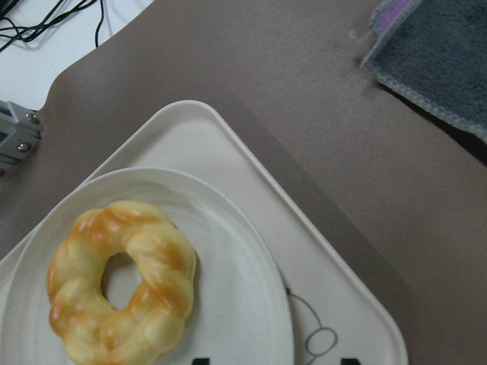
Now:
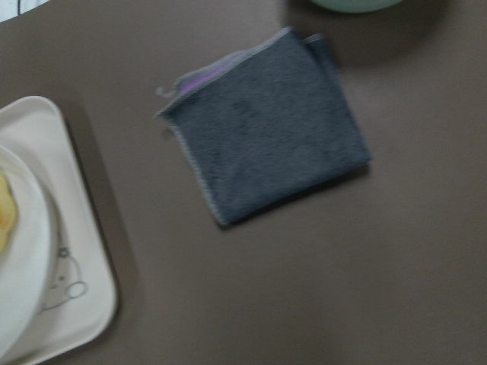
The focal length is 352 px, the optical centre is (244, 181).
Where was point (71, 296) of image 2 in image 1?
[316, 354]
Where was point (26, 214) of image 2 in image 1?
[208, 253]
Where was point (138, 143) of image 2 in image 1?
[336, 115]
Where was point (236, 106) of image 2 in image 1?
[474, 17]
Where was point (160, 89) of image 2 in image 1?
[340, 41]
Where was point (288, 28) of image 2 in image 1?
out of view
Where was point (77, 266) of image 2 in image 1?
[309, 306]
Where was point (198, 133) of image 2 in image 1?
[430, 70]
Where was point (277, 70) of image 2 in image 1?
out of view
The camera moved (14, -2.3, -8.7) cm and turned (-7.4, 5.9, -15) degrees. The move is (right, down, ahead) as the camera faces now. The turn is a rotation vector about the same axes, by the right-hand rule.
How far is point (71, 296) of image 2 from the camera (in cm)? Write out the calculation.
Match in image 1: (316, 354)
Lens distortion: small
Corrected for the turn = (316, 354) rotated by (7.4, -5.9, 15) degrees = (238, 307)
Disparity in x = 238 - 71 = 167 px
Pixels from centre = 238 - 244 = -6 px
Depth = (focal length * move right - pixels from centre * move ahead) / disparity = (352 * 14 - (-6) * (-8.7)) / 167 = (4928 - 52.2) / 167 = 4875.8 / 167 = 29.2 cm
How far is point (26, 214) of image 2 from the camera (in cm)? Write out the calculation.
Match in image 1: (208, 253)
Lens distortion: small
Corrected for the turn = (208, 253) rotated by (7.4, -5.9, 15) degrees = (160, 191)
Disparity in x = 160 - 26 = 134 px
Pixels from centre = 160 - 244 = -84 px
Depth = (focal length * move right - pixels from centre * move ahead) / disparity = (352 * 14 - (-84) * (-8.7)) / 134 = (4928 - 730.8) / 134 = 4197.2 / 134 = 31.3 cm
